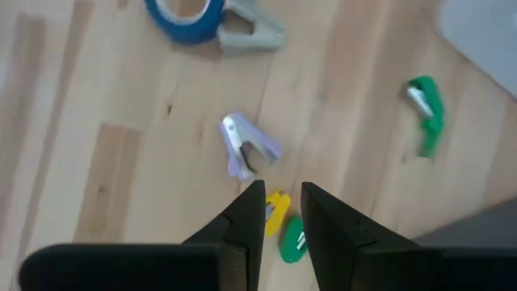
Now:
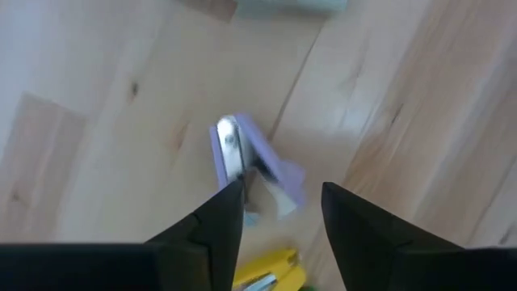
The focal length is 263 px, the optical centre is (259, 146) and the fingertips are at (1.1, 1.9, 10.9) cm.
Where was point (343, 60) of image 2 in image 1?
[289, 73]
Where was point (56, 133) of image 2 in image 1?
[122, 144]
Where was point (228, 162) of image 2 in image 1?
[232, 141]
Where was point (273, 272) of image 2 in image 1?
[271, 201]
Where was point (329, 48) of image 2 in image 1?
[279, 68]
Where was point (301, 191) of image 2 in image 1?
[279, 151]
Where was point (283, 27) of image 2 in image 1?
[251, 59]
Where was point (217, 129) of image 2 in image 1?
[223, 123]
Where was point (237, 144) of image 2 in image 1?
[237, 129]
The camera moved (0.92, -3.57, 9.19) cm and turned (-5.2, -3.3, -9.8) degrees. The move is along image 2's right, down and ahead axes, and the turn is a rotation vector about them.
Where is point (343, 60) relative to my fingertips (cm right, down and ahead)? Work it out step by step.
Match in image 1: (289, 73)
Lens distortion: small
Corrected for the turn = (289, 73) rotated by (5.2, 3.3, 9.8) degrees = (320, 54)
Disparity in x = 320 - 343 = -23 px
Pixels from centre = 320 - 259 = 61 px
Depth = (focal length * move right - pixels from centre * move ahead) / disparity = (263 * 0.92 - 61 * 9.19) / (-23) = (241.96 - 560.59) / (-23) = -318.63 / (-23) = 13.9 cm
Right of the camera = (x - centre x) * depth / focal length = (343 - 259) * 13.9 / 263 = 4.4 cm
Down from the camera = (y - centre y) * depth / focal length = (60 - 146) * 13.9 / 263 = -4.5 cm
From the fingertips = (right, down, depth) - fingertips = (4.4, -4.5, 13.9) - (1.1, 1.9, 10.9) = (3.3, -6.4, 3.0) cm
Would the fingertips close on that exact spot? no
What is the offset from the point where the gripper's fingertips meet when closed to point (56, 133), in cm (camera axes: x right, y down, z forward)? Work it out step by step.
Match in image 1: (122, 144)
Lens distortion: small
Corrected for the turn = (122, 144) rotated by (5.2, 3.3, 9.8) degrees = (144, 99)
Disparity in x = 144 - 56 = 88 px
Pixels from centre = 144 - 259 = -115 px
Depth = (focal length * move right - pixels from centre * move ahead) / disparity = (263 * 0.92 - (-115) * 9.19) / 88 = (241.96 - (-1056.85)) / 88 = 1298.81 / 88 = 14.8 cm
Right of the camera ≈ -11.6 cm
Down from the camera ≈ -0.7 cm
From the fingertips = (right, down, depth) - fingertips = (-11.6, -0.7, 14.8) - (1.1, 1.9, 10.9) = (-12.7, -2.6, 3.9) cm
Would the fingertips close on that exact spot? no
